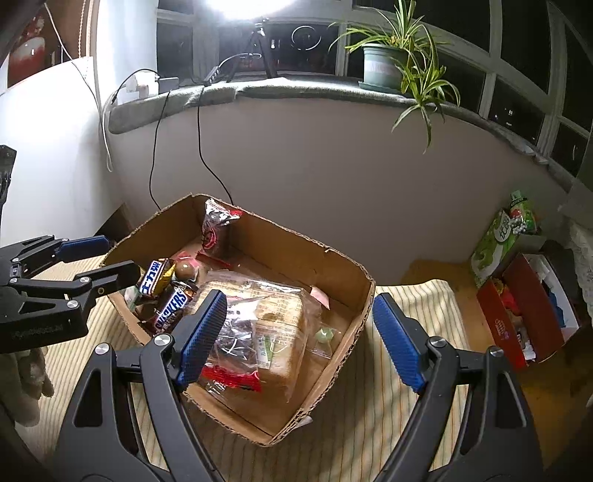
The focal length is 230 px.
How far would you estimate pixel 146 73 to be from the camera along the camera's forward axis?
367 millimetres

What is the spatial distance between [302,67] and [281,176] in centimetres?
83.9

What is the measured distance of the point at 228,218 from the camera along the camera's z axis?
0.806 ft

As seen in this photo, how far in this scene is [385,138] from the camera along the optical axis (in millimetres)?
415

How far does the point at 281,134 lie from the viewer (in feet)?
1.433

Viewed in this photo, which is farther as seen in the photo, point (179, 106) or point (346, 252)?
point (346, 252)

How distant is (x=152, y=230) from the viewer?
24.3cm

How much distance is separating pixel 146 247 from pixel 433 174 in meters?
0.562

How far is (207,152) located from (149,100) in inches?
8.48

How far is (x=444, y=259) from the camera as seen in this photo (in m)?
0.610

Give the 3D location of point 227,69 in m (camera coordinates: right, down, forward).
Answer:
(-0.175, -0.405, 0.438)

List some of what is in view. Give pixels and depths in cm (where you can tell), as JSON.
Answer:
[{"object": "open cardboard box", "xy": [344, 259], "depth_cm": 20.5}, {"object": "flat pack", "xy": [281, 315], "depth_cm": 17.5}, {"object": "red-sealed bag", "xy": [217, 223], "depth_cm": 24.2}, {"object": "green snack bag", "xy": [500, 238]}]

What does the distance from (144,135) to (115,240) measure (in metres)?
0.428

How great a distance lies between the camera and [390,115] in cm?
38.3

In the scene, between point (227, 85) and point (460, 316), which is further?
point (227, 85)

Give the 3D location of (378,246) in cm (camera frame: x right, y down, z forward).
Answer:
(22.1, 3.3, 60.0)

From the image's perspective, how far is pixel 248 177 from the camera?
0.507 meters

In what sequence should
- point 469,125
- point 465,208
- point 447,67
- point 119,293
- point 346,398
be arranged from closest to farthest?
point 346,398
point 119,293
point 469,125
point 465,208
point 447,67
